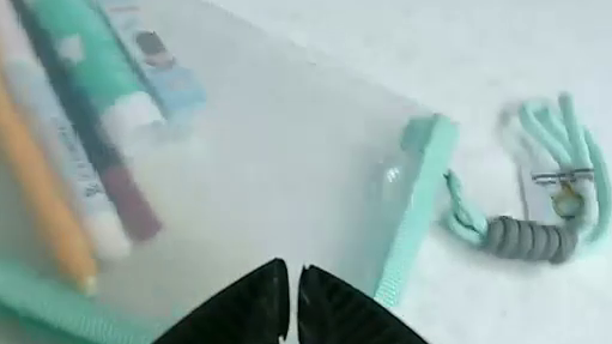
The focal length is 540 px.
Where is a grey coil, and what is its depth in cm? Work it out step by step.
Location: (532, 241)
Edge pixels: (527, 261), (534, 222)
Apparent size = sqrt((534 - 527)**2 + (261 - 222)**2) = 40 px
True size ~ 1.8 cm
Distance from the camera = focal length * true size / apparent size = 540 * 1.8 / 40 = 24.3 cm
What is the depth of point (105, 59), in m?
0.220
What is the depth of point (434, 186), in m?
0.234
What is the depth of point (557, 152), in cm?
26.2
